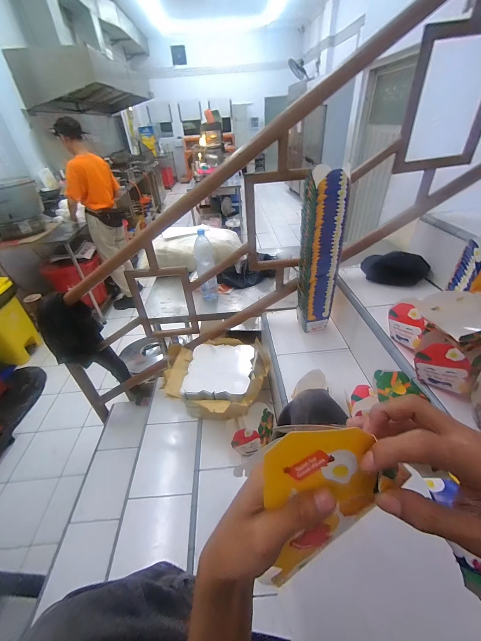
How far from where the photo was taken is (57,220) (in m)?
2.324

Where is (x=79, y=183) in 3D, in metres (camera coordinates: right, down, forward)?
(-1.214, -1.031, 1.981)

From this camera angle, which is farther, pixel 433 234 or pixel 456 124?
pixel 433 234

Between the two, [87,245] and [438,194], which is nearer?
[438,194]

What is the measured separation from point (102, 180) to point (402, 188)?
2151 millimetres

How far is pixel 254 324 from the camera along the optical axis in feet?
5.757

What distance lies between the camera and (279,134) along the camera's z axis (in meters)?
0.735

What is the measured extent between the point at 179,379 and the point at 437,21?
125.1 centimetres

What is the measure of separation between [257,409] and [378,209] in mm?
1647

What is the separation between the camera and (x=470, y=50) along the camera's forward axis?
67.5cm

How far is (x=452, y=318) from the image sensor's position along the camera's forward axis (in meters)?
0.582

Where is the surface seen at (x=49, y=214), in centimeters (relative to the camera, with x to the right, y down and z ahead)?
(-163.7, -90.9, 225.0)

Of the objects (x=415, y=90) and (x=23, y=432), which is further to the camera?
(x=23, y=432)

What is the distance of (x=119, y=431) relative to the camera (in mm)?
1482

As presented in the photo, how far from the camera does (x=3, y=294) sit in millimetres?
1923

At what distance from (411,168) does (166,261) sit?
1138 mm

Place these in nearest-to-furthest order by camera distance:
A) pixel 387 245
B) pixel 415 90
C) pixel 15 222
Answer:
pixel 415 90
pixel 387 245
pixel 15 222

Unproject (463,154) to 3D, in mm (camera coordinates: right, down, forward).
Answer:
(681, -505, 802)

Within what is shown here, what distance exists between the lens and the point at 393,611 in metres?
0.335

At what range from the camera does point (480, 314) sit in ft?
1.791

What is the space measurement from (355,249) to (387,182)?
3.584 ft

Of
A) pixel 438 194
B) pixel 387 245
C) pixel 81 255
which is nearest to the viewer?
pixel 438 194

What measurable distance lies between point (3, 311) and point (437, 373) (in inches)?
98.58
